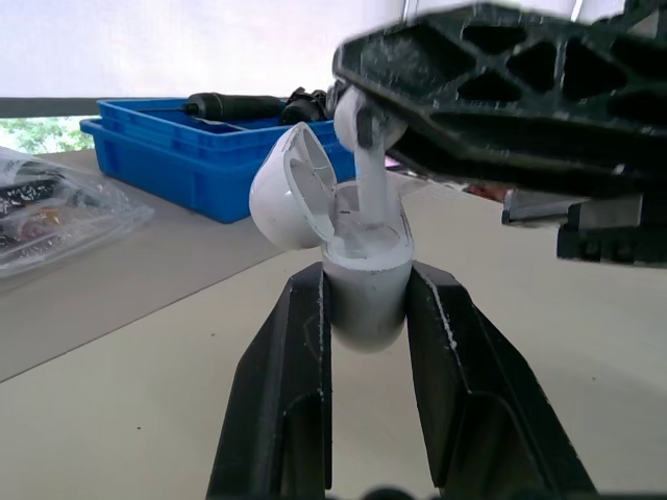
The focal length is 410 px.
Input: Estimate the camera's range to the point at <488, 58>.
Output: 0.063 meters
Input: Depth of the lid located at <295, 188> from the viewer?
Output: 0.075 meters
Input: I'd like the distance from the camera to the case located at <363, 303>.
Output: 0.083 meters
Input: farther from camera: the point at <69, 290> or the point at <263, 261>?
Output: the point at <263, 261>
